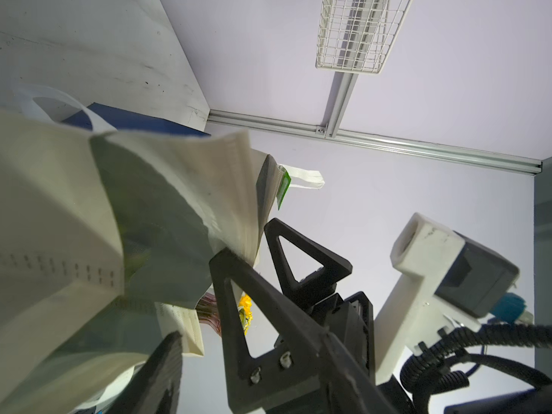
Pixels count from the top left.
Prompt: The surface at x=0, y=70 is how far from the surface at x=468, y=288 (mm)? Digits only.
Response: 428

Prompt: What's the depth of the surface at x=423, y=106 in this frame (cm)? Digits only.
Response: 64.5

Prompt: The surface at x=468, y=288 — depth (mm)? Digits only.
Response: 139

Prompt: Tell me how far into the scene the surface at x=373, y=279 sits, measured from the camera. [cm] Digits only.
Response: 73.0

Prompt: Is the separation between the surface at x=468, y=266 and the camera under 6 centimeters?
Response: No

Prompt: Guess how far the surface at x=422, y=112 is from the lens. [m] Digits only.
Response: 0.664

